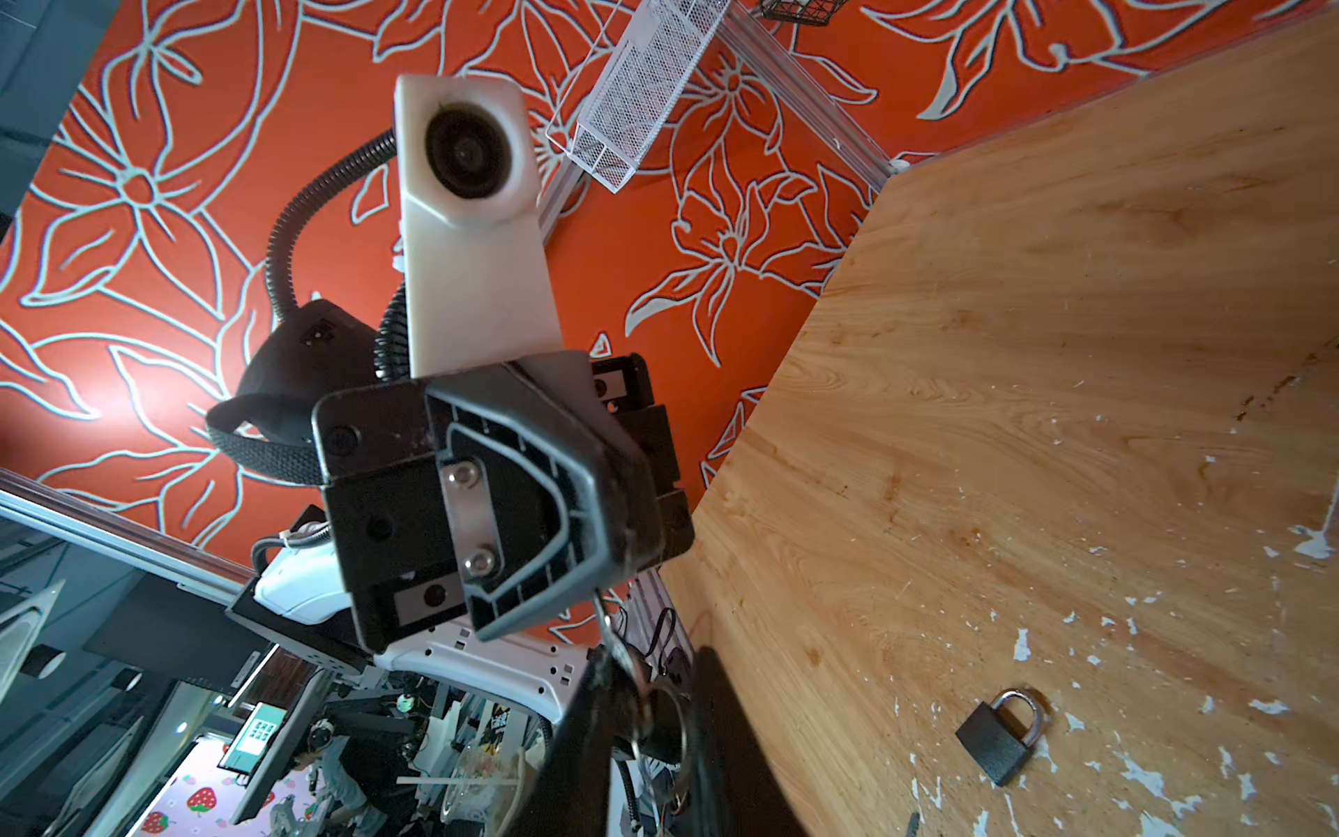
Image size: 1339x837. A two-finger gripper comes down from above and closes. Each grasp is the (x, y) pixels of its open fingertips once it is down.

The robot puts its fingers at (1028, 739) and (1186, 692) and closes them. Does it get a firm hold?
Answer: No

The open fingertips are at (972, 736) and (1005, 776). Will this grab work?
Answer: No

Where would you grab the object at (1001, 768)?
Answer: [[973, 693], [1051, 777]]

